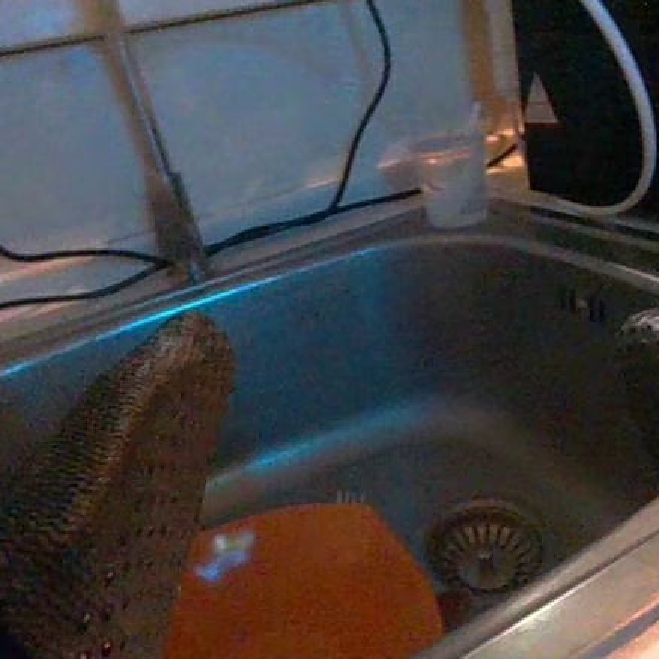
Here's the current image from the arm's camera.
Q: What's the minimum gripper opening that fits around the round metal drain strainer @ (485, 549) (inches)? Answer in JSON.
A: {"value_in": 3}
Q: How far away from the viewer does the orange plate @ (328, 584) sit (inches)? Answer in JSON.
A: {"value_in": 15}
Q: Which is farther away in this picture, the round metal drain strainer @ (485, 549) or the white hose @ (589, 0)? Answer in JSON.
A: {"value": "round metal drain strainer"}
